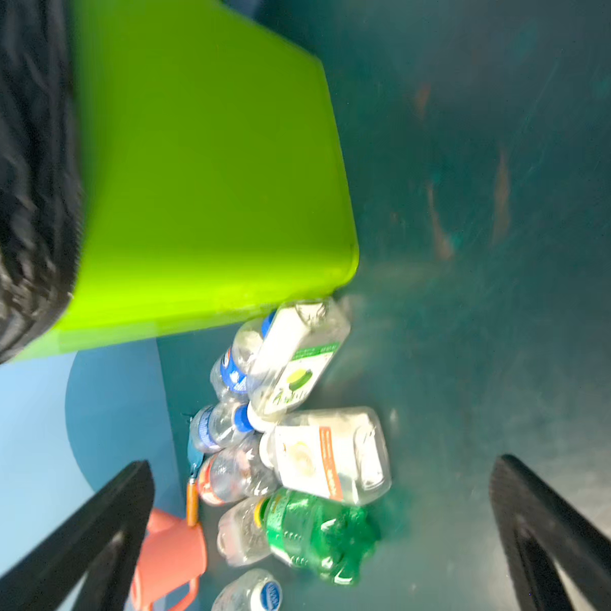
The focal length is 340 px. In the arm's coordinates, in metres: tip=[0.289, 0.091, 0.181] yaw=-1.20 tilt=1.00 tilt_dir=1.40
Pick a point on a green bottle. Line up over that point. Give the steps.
Green bottle: pixel (311, 533)
Going straight down, the gripper lands at: (544, 372)
Offset right in the picture: about -0.154 m
Offset up in the picture: about -0.154 m
Picture right, in the arm's axes = (cos(yaw), sin(yaw)) = (cos(-1.20), sin(-1.20)) = (0.362, -0.932)
Picture up, in the arm's axes = (-sin(yaw), cos(yaw)) = (0.932, 0.362)
Move = offset right * picture right + offset up * picture up = -0.154 * (0.362, -0.932) + (-0.154) * (0.932, 0.362) = (-0.199, 0.088) m
New position = tip + move = (0.289, 0.091) + (-0.199, 0.088) = (0.090, 0.179) m
Length of the move = sqrt((-0.199)^2 + 0.088^2) = 0.218 m
Lined up already (within 0.02 m)? 0.218 >= 0.02, so no
